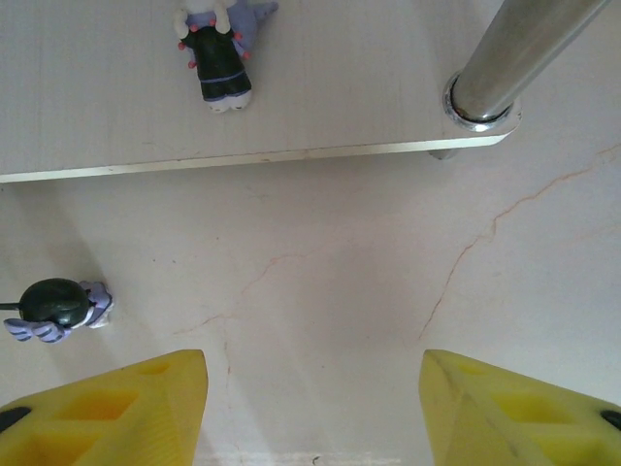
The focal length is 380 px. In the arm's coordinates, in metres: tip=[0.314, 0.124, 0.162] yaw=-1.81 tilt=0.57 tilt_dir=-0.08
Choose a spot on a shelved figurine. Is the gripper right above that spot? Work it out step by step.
Shelved figurine: at (56, 306)
Going straight down, the gripper lands at: (337, 307)
Error right in the image ≈ -0.159 m
Error up in the image ≈ 0.002 m
Image right, in the arm's axes = (cos(yaw), sin(yaw)) = (cos(-1.81), sin(-1.81)) = (-0.237, -0.972)
Image up, in the arm's axes = (-sin(yaw), cos(yaw)) = (0.972, -0.237)
Move = error right × image right + error up × image up = -0.159 × (-0.237, -0.972) + 0.002 × (0.972, -0.237) = (0.040, 0.154) m
Target = tip + move = (0.314, 0.124) + (0.040, 0.154) = (0.354, 0.278) m
Length of the move = √(0.040² + 0.154²) = 0.159 m
Lined up (within 0.02 m)? 0.159 ≥ 0.02, so no
